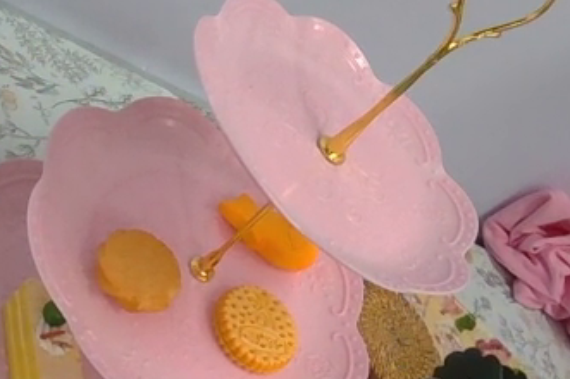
Operator: For a viewer looking at a mirror reflection of this photo, which item sits on the right-hand side, the yellow biscuit near (252,319) or the orange biscuit near (136,259)?
Robot: The orange biscuit.
Operator: Moving straight at a fixed speed, which of the woven disc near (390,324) or the orange biscuit near (136,259) would take the camera fewer seconds to touch?
Robot: The orange biscuit.
Operator: To move the woven disc to the centre of the picture, should it be slid left or right?
Robot: Left.
Operator: Someone ordered these by distance from the lens, farthest first: the orange biscuit near (136,259), then the woven disc. Is that correct or wrong?
Robot: Wrong.
Operator: In which direction, leftward or rightward from the camera, would a sideways sweep of the yellow biscuit near (252,319) bring it into contact with the orange biscuit near (136,259)?
Robot: Leftward.
Operator: If you push the woven disc toward the centre of the photo, on which side of it are you, right or left?
Robot: Right.
